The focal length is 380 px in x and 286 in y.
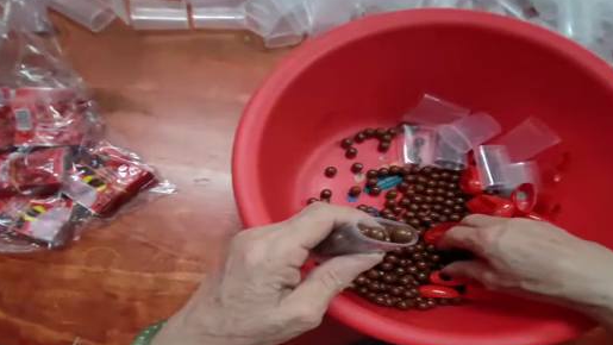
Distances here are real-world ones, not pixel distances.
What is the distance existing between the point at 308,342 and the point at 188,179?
0.23m

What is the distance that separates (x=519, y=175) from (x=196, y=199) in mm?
311

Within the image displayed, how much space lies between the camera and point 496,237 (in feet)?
0.86

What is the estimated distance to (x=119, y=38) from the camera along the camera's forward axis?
43.0 centimetres

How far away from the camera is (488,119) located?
40.2 cm

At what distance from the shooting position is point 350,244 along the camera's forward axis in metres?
0.19

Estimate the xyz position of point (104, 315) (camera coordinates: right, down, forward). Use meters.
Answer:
(-0.179, 0.164, 0.301)

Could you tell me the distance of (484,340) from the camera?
217 millimetres

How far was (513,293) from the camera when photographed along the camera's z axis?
0.804ft

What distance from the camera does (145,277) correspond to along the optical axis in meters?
0.32

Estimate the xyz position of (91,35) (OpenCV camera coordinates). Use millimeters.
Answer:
(-209, -165, 425)

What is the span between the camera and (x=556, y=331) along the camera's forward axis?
23.3 cm

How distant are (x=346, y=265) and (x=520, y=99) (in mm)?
291

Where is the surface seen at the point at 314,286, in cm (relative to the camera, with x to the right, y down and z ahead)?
(0.4, 7.3, 17.4)

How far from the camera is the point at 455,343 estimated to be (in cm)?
21.2
